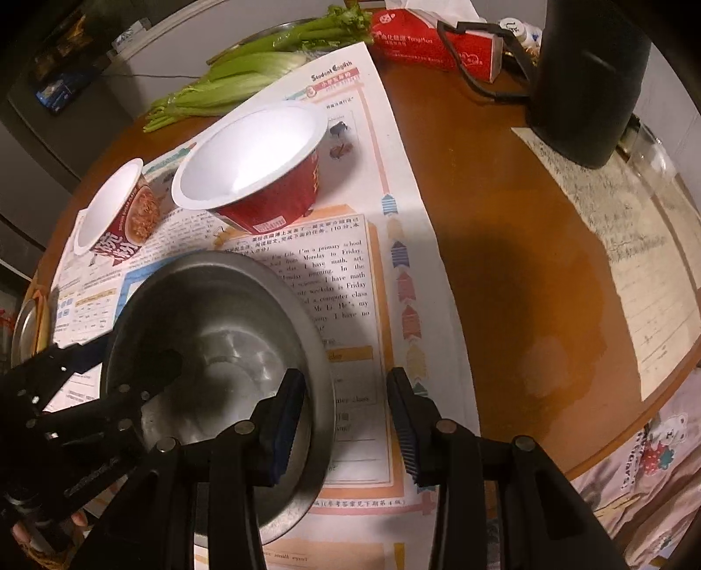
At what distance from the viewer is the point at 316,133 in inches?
4.93

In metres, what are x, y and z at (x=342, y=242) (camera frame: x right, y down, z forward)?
(-0.003, -0.038, 0.157)

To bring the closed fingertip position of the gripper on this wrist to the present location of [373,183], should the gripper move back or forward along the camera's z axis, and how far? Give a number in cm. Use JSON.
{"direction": "forward", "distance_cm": 4.1}

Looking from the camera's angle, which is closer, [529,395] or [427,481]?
[427,481]

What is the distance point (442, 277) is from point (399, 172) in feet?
0.28

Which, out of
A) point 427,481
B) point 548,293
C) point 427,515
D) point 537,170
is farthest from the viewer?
point 537,170

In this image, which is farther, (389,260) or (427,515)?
(389,260)

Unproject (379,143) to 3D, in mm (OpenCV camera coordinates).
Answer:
(25, -129, 185)

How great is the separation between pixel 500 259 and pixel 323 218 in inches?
4.47

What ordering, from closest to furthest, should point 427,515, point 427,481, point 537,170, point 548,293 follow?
1. point 427,481
2. point 427,515
3. point 548,293
4. point 537,170

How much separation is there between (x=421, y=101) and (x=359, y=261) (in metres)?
0.20

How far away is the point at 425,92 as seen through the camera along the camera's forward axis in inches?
8.40

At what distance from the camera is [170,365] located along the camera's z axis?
0.435 ft

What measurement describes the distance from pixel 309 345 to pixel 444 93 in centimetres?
29.6

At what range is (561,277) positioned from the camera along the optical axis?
0.424ft

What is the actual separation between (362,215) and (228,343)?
11.3 cm

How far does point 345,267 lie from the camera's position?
0.15 metres

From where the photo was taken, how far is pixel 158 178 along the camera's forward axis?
0.774 ft

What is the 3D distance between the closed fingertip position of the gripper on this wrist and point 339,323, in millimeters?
30

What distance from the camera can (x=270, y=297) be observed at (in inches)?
4.35

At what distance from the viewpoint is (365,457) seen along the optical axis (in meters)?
0.12

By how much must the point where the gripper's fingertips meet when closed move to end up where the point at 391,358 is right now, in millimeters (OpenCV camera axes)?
(21, -11, 1)

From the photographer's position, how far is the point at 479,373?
0.12 meters

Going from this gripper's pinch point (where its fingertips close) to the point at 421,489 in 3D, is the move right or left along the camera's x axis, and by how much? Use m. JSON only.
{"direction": "right", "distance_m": 0.034}

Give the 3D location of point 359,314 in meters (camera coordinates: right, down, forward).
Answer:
(0.006, 0.004, 0.140)

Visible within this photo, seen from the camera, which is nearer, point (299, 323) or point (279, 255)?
point (299, 323)

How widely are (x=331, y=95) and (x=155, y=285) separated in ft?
0.71
